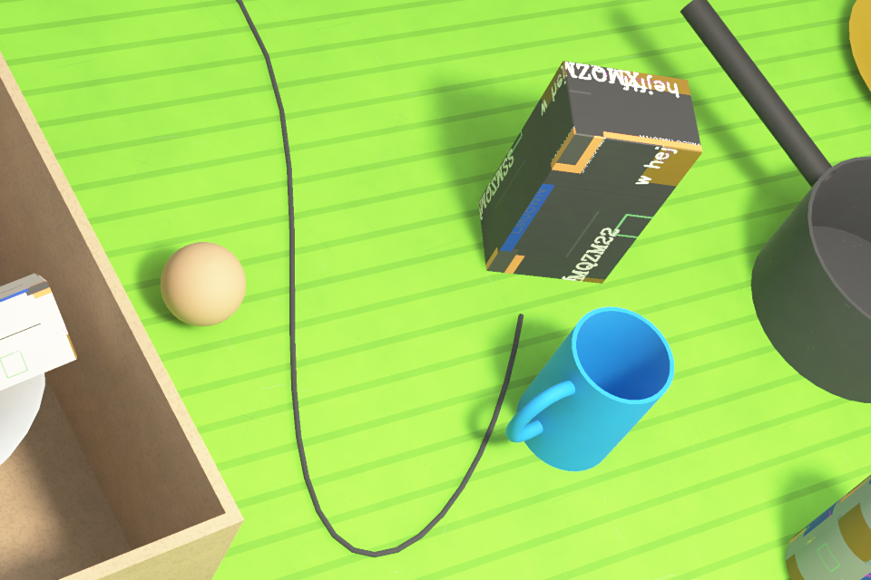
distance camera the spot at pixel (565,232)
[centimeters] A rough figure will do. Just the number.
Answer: 117
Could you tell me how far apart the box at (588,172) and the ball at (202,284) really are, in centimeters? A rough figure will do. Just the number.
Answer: 27
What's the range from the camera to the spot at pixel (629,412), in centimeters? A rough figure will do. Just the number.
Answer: 106
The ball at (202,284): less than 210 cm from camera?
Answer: Yep
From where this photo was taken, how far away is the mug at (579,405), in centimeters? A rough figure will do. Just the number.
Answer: 107
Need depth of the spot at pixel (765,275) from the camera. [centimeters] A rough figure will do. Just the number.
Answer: 126
